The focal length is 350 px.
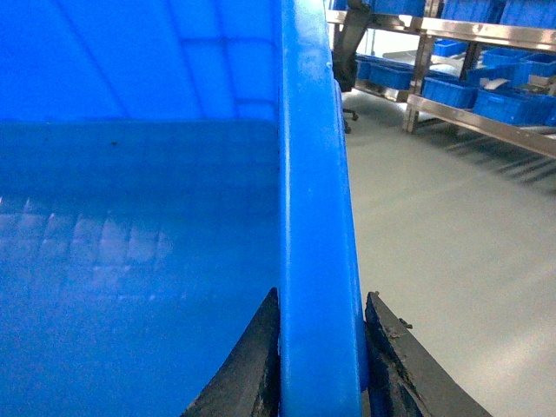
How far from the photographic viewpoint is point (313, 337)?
0.241ft

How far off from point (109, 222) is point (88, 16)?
5.31 inches

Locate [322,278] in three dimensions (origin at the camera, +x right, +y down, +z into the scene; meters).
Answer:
(0.009, 0.014, 0.079)

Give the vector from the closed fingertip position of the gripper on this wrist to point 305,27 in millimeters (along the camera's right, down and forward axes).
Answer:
(-2, -88, 19)

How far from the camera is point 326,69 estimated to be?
10.9 centimetres

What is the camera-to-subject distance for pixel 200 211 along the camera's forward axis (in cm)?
26.0

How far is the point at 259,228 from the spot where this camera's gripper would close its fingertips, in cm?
15.3

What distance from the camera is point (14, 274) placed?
24.0 centimetres

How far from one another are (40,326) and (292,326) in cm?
22.6

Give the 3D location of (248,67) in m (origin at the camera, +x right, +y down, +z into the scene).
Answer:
(-0.025, -0.101, 0.237)

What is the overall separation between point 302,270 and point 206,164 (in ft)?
0.701

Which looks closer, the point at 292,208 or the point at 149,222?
the point at 292,208

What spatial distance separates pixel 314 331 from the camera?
0.243 feet

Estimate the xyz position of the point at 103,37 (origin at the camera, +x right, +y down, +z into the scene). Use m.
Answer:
(-0.112, -0.111, 0.215)

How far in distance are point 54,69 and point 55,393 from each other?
0.691ft

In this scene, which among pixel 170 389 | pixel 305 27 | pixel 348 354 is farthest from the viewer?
pixel 170 389

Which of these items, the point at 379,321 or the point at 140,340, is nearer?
the point at 379,321

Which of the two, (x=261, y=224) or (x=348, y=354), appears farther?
(x=261, y=224)

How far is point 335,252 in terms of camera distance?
8.1cm

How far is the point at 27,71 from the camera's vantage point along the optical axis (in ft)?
0.792

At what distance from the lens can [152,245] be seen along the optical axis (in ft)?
0.819

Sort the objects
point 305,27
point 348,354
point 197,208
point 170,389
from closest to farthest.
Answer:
point 348,354 < point 305,27 < point 170,389 < point 197,208

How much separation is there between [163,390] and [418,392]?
18.3 centimetres

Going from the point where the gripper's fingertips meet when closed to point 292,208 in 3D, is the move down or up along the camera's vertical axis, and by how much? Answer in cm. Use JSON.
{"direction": "up", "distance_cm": 2.5}

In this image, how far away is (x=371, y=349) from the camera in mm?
77

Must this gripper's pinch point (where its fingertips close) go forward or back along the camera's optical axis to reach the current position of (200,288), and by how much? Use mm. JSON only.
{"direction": "forward", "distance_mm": 132}

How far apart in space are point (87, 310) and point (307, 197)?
20.8 cm
